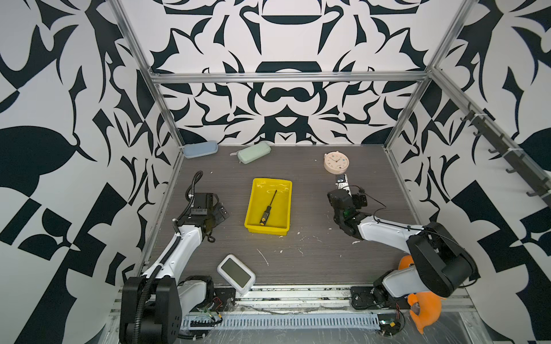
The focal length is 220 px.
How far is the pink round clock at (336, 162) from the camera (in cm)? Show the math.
Endpoints: (323, 162), (349, 162)
Actual span ≈ 13.9 cm
Span in the image = 349 − 323 = 26 px
Distance = focal length × actual span ÷ span in the image = 220 × 13.9 ÷ 26 = 117.6 cm
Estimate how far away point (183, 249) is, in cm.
51.1
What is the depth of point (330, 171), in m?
1.10
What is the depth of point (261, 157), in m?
1.18
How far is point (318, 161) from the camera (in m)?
1.16
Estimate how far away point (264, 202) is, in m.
1.00
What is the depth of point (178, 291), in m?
0.55
